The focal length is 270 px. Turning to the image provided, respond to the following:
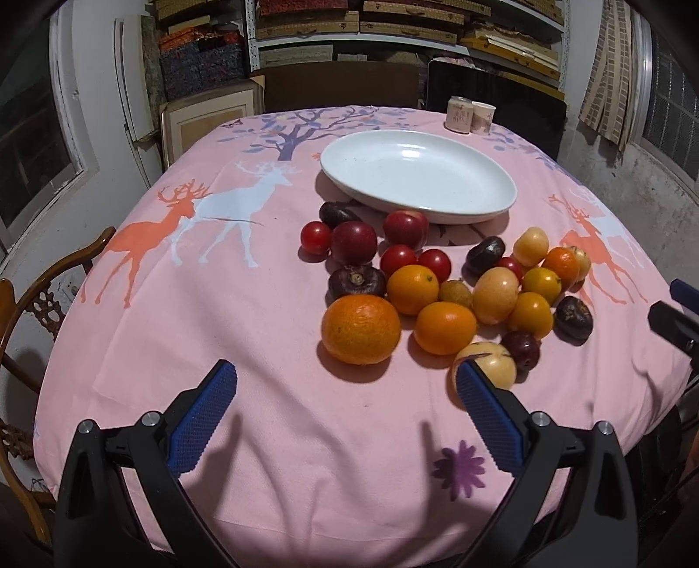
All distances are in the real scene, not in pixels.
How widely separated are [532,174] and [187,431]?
576 millimetres

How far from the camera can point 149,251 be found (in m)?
0.235

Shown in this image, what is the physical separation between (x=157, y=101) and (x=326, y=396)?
6.001ft

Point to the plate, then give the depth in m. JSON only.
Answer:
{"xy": [416, 176], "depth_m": 0.335}

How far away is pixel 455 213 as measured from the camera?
224 mm

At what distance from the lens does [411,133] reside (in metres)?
0.387

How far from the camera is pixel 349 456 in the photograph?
119 millimetres

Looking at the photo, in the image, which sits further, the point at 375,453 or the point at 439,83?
the point at 439,83

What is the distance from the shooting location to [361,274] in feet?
0.639

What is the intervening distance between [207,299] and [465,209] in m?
0.283

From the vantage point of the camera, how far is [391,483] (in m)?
0.108

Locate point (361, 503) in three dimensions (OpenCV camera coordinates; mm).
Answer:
(8, 106, 101)

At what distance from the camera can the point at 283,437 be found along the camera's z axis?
0.412ft

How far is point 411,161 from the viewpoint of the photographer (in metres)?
0.370

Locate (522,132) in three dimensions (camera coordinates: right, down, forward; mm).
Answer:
(1071, -943, 1165)

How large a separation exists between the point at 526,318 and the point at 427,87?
1.426 meters

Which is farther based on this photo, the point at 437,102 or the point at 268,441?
the point at 437,102

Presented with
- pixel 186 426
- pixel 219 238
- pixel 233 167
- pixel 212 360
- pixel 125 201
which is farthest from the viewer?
pixel 125 201
